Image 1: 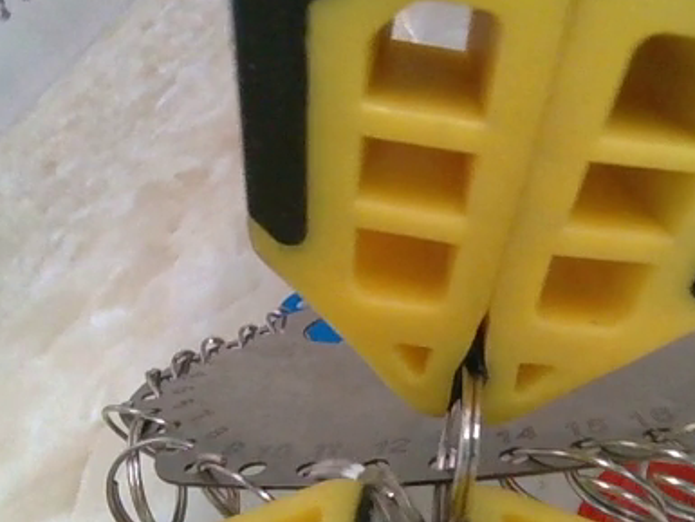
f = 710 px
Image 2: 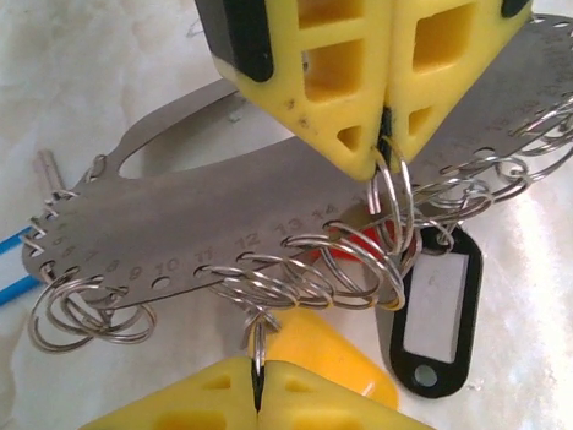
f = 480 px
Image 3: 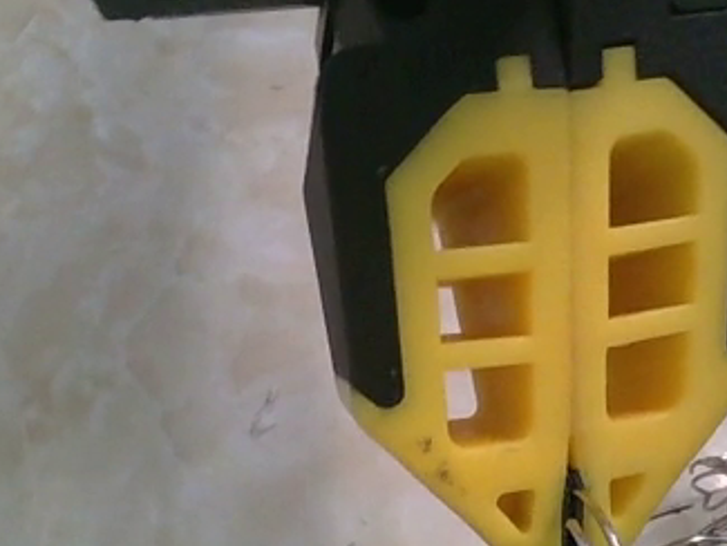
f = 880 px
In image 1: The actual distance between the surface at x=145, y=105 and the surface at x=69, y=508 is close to 23.1 centimetres.
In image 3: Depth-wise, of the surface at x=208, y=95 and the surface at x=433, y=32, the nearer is the surface at x=433, y=32.
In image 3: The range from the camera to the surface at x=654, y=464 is 10.4 centimetres.
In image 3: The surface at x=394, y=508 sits 23.7 centimetres from the camera.
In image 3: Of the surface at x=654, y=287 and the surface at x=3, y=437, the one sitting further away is the surface at x=3, y=437.
